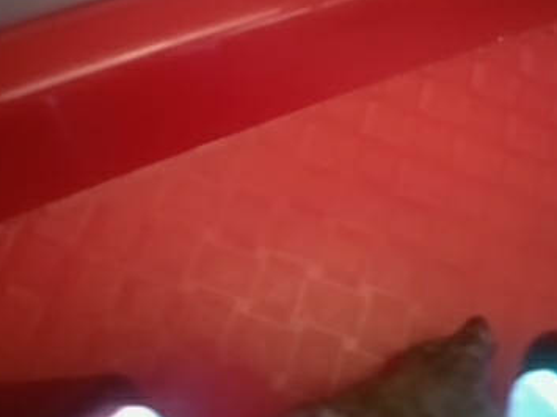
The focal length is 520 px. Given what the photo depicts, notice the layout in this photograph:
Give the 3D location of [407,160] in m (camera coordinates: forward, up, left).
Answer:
(0.078, 0.007, -0.019)

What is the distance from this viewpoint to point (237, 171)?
2.94 inches

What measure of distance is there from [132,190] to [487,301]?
53mm

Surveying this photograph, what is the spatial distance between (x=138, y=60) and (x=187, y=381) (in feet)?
0.131

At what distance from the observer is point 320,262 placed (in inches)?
2.84

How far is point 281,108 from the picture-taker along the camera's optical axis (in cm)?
7.7

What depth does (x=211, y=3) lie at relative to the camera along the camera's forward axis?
0.067 m

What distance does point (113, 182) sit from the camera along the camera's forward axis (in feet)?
0.237

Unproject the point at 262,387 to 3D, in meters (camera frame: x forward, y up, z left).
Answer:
(0.067, -0.023, 0.002)

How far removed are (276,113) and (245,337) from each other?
0.032 metres

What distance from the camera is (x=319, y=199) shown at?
0.245 ft

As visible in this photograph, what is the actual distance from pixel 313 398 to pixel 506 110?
5.5 centimetres

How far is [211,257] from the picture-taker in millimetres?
71

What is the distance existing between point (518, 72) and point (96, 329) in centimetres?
7.7

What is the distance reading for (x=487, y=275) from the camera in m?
0.074

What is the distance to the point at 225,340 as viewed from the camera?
0.068 m

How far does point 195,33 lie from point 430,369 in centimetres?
5.0

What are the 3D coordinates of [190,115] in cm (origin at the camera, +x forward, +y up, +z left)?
(7.1, 1.2, 1.2)
